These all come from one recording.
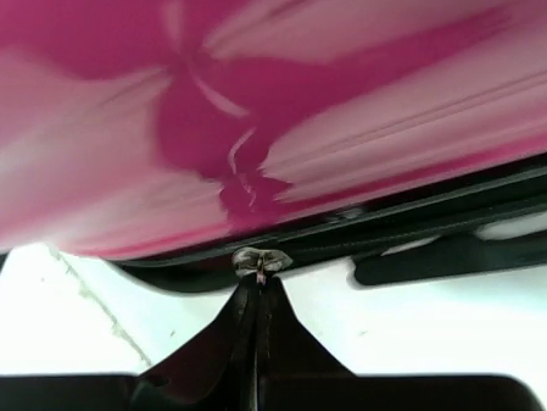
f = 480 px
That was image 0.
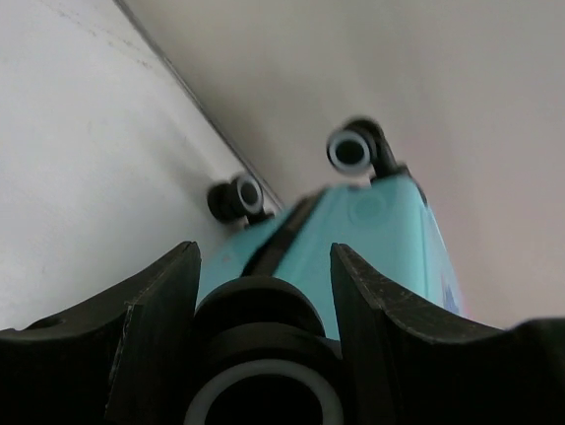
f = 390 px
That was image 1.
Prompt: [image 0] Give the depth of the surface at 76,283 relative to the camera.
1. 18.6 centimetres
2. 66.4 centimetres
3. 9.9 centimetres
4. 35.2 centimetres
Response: 4.

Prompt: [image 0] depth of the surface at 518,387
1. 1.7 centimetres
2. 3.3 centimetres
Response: 2.

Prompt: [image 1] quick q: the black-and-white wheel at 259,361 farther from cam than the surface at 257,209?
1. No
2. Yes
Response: 1.

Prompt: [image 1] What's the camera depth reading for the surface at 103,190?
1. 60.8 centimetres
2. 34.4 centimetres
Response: 2.

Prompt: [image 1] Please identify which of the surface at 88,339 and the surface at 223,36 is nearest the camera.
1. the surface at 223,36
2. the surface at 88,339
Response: 2.

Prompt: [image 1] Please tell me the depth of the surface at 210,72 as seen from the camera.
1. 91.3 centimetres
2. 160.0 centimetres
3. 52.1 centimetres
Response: 3.

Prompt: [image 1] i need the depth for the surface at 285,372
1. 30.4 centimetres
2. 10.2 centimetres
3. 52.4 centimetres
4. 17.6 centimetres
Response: 2.

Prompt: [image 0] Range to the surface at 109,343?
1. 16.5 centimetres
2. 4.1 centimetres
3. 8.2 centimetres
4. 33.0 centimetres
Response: 4.

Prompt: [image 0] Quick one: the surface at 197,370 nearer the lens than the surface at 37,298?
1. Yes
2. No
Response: 1.

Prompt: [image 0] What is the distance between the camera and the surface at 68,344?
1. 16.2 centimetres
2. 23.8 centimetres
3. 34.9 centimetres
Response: 3.

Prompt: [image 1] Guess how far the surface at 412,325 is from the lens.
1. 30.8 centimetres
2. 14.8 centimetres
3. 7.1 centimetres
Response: 3.

